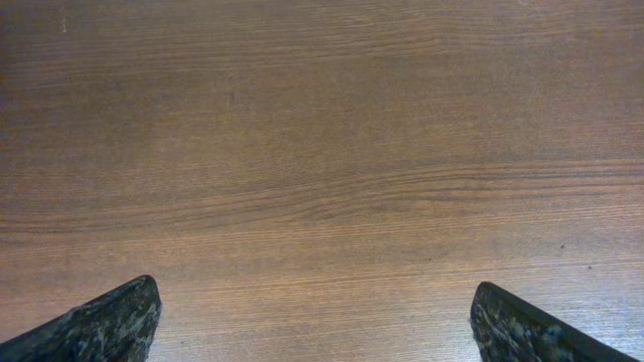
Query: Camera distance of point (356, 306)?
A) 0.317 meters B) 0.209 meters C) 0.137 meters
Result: A
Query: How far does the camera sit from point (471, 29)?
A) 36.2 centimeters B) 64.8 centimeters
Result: A
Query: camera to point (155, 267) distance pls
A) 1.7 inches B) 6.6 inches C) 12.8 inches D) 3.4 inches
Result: C
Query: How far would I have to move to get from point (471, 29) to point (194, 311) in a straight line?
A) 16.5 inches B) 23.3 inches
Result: A
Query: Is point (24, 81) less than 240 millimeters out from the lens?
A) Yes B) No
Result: B
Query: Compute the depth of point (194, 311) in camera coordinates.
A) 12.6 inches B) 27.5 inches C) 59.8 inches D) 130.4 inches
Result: A
